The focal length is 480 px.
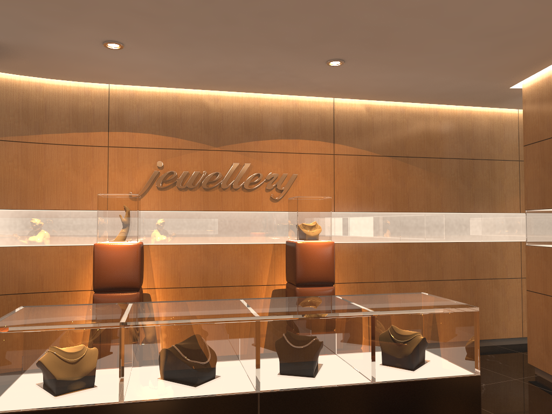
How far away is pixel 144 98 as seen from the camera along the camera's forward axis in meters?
5.70

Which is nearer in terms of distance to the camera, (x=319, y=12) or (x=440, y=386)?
(x=440, y=386)

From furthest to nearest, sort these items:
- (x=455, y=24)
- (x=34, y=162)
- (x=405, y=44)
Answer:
(x=34, y=162) > (x=405, y=44) > (x=455, y=24)

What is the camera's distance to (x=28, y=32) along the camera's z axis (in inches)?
159

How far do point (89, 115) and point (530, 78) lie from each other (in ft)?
16.6

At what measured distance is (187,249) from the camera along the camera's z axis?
5.75 metres

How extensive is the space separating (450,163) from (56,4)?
16.8 ft

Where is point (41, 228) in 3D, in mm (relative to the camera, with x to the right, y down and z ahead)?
(-2615, 238, 5338)

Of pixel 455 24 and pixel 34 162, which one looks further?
pixel 34 162

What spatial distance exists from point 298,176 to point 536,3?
127 inches

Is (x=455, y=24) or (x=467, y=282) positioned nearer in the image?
(x=455, y=24)

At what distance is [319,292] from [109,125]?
122 inches

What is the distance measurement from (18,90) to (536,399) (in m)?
6.24

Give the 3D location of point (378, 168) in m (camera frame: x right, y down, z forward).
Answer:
(1.36, -0.51, 6.34)

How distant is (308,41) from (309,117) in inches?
75.9

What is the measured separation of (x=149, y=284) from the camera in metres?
5.64

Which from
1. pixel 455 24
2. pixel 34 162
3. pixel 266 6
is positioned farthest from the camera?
pixel 34 162

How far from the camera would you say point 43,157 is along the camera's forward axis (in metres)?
5.37

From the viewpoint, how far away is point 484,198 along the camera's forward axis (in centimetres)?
667

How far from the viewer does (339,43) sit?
4.30 m

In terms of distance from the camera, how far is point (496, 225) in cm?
670

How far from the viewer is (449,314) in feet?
8.61

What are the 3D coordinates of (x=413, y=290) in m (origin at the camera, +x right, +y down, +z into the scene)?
(1.84, 1.11, 6.38)
